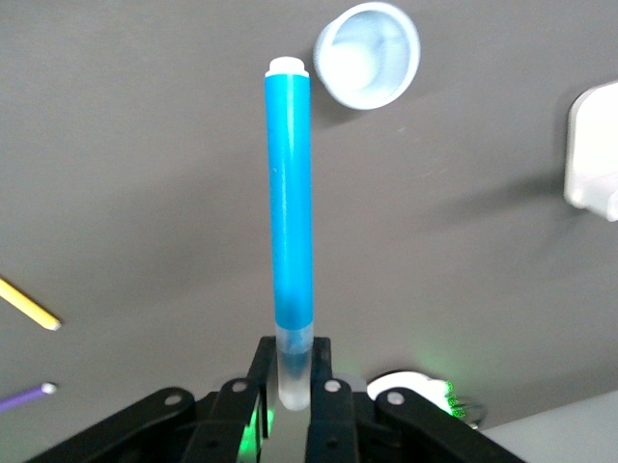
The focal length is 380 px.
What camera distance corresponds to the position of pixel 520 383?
746 millimetres

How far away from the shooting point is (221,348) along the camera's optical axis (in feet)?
2.000

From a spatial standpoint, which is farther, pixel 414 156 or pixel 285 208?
pixel 414 156

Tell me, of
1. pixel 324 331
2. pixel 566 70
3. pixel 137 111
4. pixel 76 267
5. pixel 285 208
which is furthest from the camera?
pixel 324 331

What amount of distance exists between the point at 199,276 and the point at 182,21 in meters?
0.325

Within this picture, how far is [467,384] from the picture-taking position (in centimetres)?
72.7

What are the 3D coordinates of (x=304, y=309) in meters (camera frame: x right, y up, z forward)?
(-0.003, -0.029, 0.143)

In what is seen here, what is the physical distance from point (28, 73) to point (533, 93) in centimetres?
59.8

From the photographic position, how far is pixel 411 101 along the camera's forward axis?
0.465m

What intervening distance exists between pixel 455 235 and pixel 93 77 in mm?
516

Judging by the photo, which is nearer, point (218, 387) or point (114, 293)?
point (114, 293)

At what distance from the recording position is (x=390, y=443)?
0.105 metres

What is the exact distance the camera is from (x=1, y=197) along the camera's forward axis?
0.456m

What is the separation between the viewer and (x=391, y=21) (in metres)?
0.353

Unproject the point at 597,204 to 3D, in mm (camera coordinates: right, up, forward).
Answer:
(392, 40, 508)

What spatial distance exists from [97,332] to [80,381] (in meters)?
0.113

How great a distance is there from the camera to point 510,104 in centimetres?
48.1

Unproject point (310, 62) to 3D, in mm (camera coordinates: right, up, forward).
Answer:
(-1, 197, 429)

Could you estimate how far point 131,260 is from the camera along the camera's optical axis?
0.518 meters

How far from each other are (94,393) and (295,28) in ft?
2.105

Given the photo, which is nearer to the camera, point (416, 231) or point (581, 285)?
point (416, 231)

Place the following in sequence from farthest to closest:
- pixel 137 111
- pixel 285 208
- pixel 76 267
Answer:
pixel 76 267
pixel 137 111
pixel 285 208

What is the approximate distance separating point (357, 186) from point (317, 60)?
17.0 centimetres
